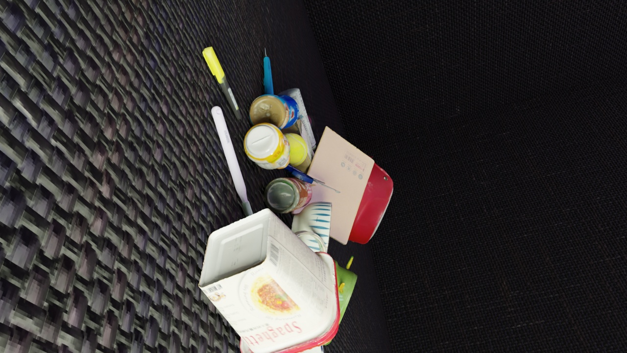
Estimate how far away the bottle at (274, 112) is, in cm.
84.2
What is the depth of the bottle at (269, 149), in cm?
70.7
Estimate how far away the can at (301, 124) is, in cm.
104.2
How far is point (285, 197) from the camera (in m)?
0.745
